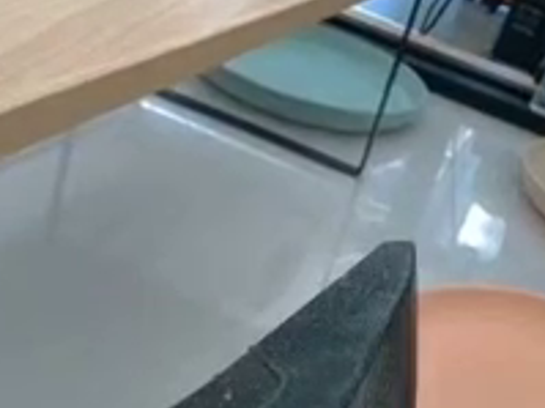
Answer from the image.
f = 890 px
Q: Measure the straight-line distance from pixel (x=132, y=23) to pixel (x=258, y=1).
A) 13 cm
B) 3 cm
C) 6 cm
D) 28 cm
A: C)
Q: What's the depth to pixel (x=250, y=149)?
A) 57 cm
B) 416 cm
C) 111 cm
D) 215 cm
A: A)
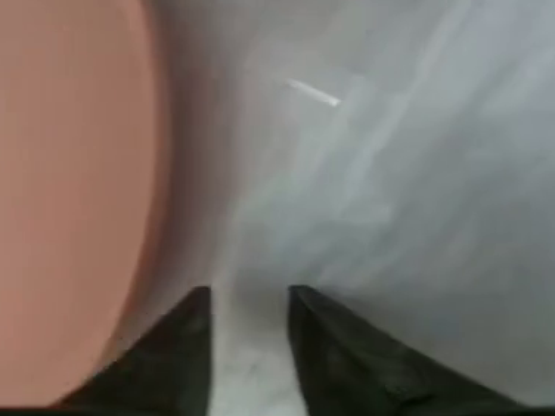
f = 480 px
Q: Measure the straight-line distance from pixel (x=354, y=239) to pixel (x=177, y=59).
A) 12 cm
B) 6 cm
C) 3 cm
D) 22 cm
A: B)
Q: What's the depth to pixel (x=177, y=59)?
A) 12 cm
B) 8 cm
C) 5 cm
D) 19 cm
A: A)
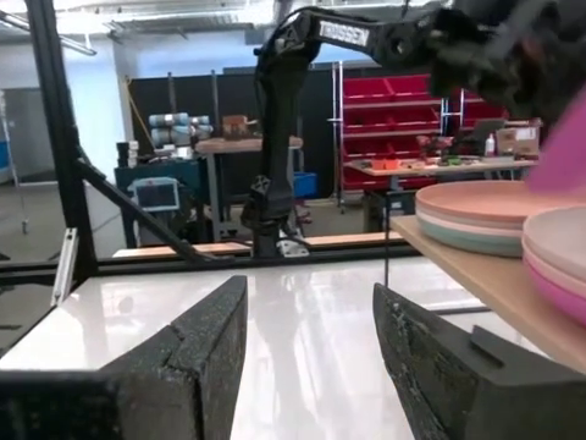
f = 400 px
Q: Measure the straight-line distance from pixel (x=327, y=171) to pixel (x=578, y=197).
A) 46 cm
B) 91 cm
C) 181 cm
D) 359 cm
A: D)
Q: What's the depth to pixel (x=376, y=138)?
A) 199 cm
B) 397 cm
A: B)
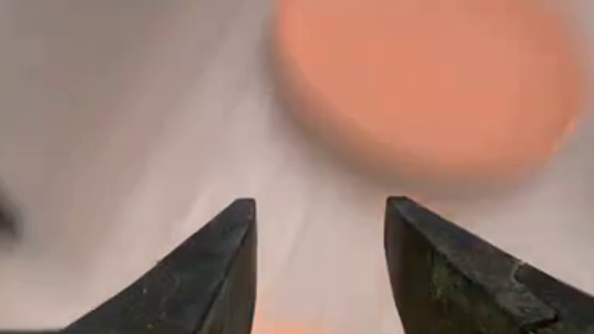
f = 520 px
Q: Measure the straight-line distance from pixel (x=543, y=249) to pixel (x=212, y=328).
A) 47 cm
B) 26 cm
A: B)
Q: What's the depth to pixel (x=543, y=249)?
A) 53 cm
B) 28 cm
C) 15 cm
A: B)
